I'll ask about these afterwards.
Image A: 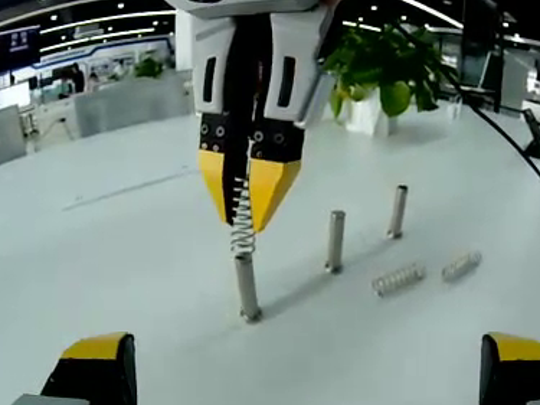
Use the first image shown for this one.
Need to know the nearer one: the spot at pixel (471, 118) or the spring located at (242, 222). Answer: the spring located at (242, 222)
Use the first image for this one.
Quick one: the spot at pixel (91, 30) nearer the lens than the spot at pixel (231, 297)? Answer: nope
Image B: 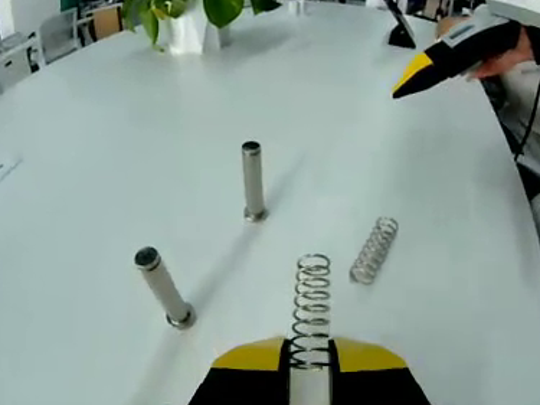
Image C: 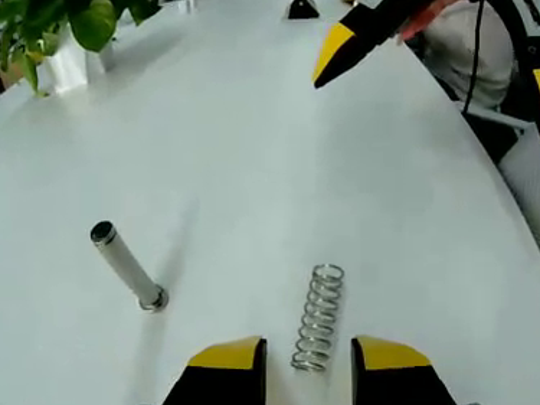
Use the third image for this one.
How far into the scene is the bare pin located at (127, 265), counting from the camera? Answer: about 124 mm
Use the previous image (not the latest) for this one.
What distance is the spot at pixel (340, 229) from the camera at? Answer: about 210 mm
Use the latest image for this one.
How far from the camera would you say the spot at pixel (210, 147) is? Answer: about 247 mm
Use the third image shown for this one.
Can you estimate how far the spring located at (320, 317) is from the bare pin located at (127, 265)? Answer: about 90 mm
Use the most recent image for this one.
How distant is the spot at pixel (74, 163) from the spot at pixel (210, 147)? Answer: about 153 mm
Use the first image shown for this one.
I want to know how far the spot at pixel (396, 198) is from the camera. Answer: about 295 mm
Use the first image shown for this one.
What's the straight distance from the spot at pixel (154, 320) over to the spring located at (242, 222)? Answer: about 119 mm
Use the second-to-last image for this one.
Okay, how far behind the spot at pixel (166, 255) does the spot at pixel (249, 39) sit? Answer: about 441 mm
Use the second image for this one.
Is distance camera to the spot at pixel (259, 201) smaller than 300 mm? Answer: yep
